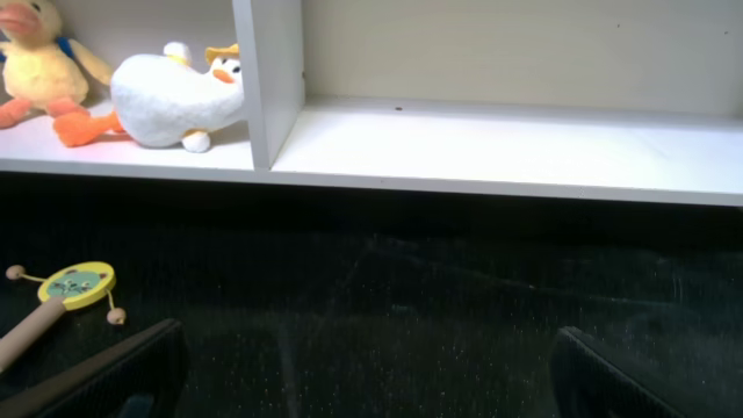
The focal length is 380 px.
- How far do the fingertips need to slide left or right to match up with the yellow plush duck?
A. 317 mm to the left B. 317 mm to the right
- A.
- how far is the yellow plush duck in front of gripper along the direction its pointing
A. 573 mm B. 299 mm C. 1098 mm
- B.
